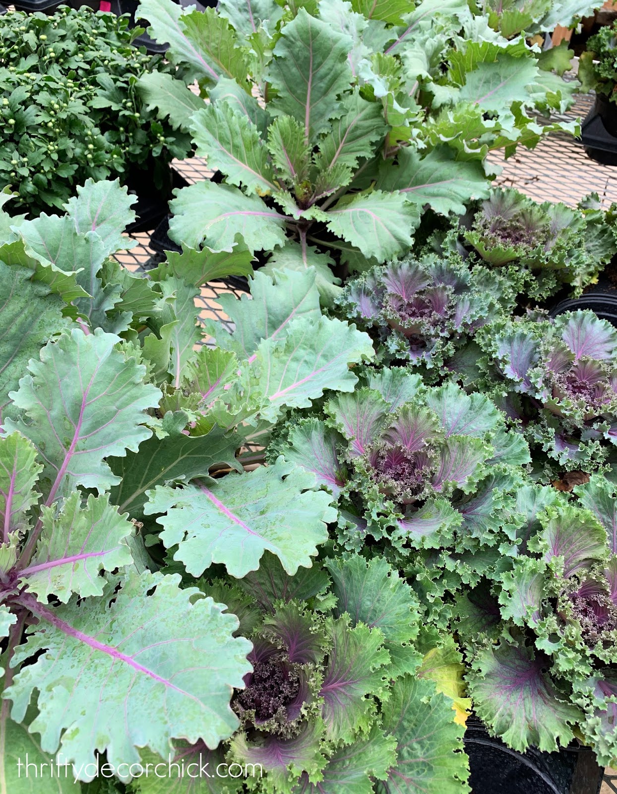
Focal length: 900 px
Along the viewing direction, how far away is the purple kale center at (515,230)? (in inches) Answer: about 52 inches
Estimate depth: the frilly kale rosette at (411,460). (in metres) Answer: about 1.04 metres
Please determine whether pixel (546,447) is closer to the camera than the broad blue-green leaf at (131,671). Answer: nope
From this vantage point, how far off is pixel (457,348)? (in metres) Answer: about 1.21 metres
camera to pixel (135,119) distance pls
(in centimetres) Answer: about 132 centimetres
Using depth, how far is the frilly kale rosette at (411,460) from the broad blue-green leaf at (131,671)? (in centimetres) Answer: about 40 centimetres
